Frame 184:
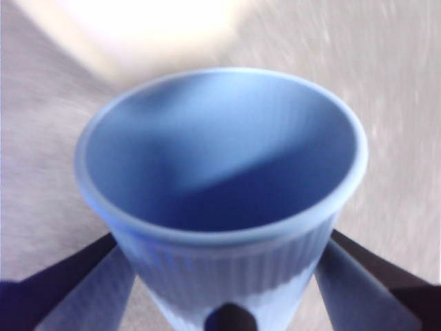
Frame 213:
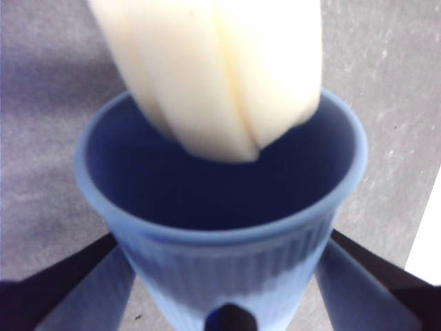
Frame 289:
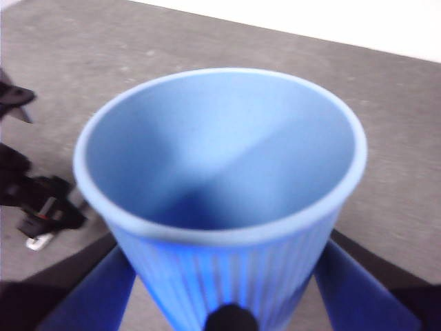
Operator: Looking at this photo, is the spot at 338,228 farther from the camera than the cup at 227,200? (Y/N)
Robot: Y
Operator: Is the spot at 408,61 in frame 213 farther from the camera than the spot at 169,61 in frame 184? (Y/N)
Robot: Y
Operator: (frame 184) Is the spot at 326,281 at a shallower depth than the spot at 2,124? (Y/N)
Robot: Y
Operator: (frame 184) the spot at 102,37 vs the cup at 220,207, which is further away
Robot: the spot at 102,37
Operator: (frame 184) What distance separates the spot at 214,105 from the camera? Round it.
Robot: 13 cm
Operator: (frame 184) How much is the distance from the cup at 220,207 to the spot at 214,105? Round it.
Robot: 5 cm
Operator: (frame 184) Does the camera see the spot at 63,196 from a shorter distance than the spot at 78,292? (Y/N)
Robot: N
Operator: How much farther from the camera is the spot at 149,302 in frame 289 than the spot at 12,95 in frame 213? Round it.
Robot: 20 cm
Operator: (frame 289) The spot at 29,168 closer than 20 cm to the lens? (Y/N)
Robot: N
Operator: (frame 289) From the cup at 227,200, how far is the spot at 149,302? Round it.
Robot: 24 cm
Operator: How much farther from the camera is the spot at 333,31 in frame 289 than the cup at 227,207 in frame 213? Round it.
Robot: 50 cm
